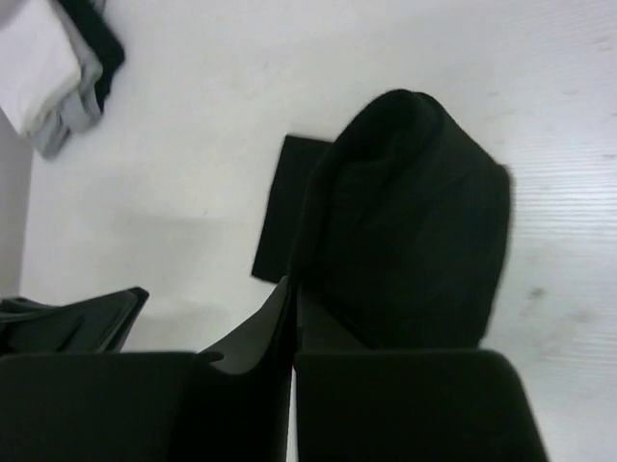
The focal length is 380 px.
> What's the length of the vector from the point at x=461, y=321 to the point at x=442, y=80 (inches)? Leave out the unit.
8.0
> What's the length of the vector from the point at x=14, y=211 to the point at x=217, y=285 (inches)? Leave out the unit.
18.5
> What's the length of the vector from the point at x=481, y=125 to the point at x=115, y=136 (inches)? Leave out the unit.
18.4
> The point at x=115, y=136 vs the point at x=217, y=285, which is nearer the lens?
point at x=217, y=285
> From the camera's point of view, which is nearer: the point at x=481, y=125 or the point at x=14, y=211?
point at x=481, y=125
